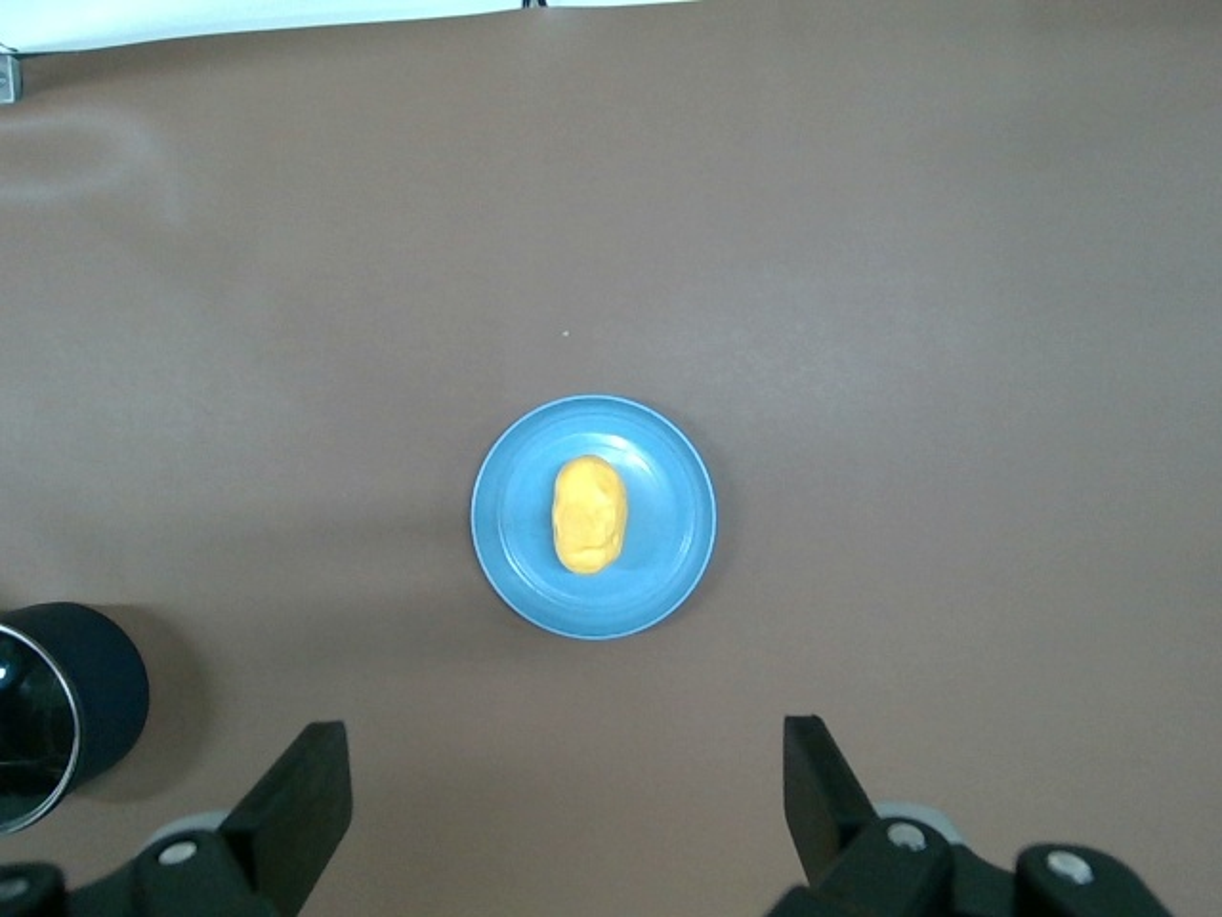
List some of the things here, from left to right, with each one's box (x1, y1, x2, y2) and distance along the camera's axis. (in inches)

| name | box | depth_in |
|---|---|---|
| dark blue cup | [0, 602, 149, 835] | 22.1 |
| blue plate | [472, 395, 716, 640] | 23.9 |
| yellow oval object | [552, 455, 628, 575] | 22.0 |

